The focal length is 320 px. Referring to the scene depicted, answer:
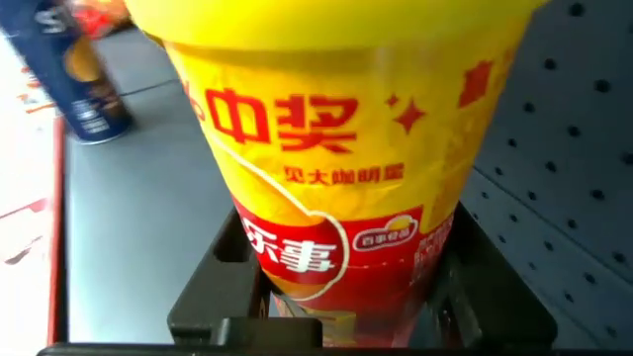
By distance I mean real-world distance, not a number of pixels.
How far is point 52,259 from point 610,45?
38.2 centimetres

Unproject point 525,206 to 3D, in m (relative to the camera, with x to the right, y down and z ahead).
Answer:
(0.138, 0.018, 0.213)

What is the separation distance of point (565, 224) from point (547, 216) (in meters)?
0.011

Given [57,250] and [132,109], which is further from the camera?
[132,109]

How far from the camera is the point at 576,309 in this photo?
0.666 ft

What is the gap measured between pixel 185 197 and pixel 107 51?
39.9cm

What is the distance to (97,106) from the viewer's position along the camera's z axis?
33.1 centimetres

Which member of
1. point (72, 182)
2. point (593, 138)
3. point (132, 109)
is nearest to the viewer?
point (593, 138)

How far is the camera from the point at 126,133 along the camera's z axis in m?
0.363

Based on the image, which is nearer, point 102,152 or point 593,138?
point 593,138

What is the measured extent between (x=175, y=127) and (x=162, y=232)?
148 mm

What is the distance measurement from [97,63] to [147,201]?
0.505ft

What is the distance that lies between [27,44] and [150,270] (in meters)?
0.218

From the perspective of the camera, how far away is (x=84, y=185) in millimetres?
308

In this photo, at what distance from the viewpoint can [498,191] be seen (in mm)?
229

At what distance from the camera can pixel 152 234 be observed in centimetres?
26.7

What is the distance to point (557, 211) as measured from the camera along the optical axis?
0.193 m

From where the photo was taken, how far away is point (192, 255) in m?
0.253

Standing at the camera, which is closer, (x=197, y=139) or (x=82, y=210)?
(x=82, y=210)

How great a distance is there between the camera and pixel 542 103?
0.184m

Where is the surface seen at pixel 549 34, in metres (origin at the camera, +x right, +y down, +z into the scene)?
(0.122, -0.075, 0.169)

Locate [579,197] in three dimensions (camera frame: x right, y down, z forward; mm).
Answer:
(146, 10, 179)

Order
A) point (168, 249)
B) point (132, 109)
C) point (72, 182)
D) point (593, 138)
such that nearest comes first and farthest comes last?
point (593, 138) < point (168, 249) < point (72, 182) < point (132, 109)
